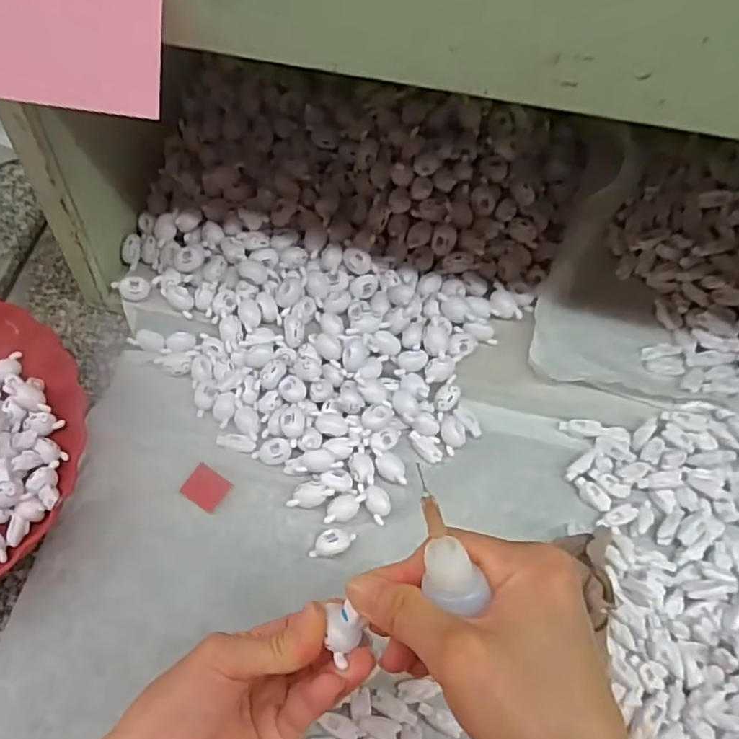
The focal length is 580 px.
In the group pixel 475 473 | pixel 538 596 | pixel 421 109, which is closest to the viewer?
pixel 538 596

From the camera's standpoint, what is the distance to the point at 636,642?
373 mm

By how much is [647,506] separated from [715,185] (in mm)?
289

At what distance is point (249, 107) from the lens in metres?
0.552

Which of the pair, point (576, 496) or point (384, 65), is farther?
point (576, 496)

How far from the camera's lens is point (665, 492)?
44.2 centimetres

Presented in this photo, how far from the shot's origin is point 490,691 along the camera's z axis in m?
0.179

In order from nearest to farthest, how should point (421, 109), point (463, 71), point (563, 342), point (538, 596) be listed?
point (538, 596), point (463, 71), point (563, 342), point (421, 109)

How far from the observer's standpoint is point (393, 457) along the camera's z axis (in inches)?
16.78

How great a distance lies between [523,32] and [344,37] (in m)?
0.072

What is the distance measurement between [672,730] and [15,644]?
0.418 meters

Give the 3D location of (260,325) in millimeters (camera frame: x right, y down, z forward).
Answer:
(-89, -32, 463)

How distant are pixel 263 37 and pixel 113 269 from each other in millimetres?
255

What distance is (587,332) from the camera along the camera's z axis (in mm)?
498

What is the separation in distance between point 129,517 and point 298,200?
11.46 inches

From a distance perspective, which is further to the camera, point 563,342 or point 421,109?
point 421,109

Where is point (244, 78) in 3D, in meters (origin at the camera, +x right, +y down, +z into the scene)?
(-0.119, -0.254, 0.565)

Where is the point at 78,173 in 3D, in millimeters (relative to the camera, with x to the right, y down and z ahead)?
(-203, -133, 404)

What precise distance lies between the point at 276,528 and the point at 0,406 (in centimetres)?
22.5

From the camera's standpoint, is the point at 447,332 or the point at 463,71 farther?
the point at 447,332

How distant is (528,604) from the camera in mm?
196

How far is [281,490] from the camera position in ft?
1.343

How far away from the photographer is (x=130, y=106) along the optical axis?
271 mm
